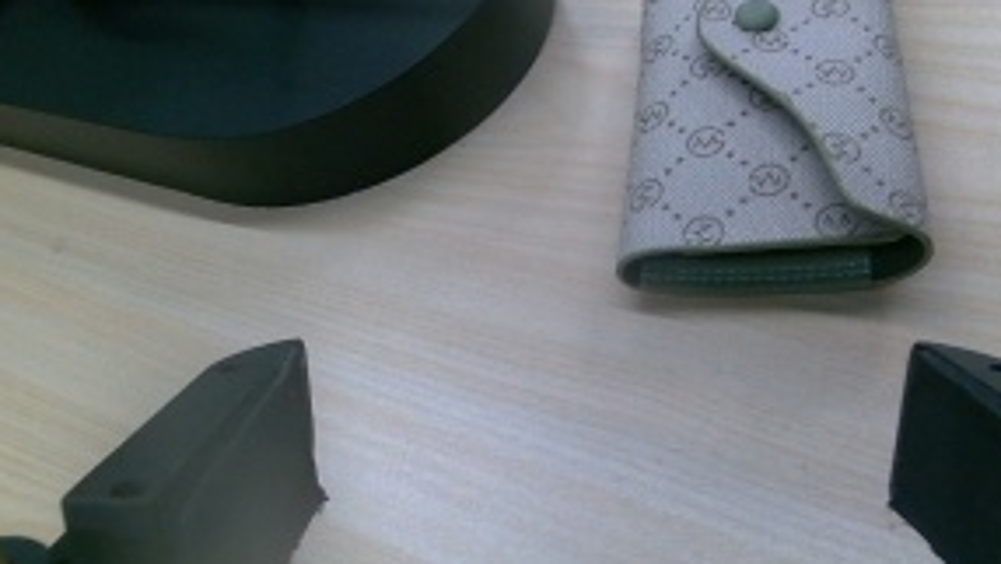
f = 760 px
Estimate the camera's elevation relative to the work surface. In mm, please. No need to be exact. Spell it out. one hundred fifty millimetres
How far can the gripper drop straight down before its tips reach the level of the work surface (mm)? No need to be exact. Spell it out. fifty-two millimetres
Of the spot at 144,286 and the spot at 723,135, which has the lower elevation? the spot at 144,286
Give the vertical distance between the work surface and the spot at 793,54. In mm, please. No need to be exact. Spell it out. twenty-seven millimetres
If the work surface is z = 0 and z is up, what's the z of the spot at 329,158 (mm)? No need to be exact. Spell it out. fifteen millimetres
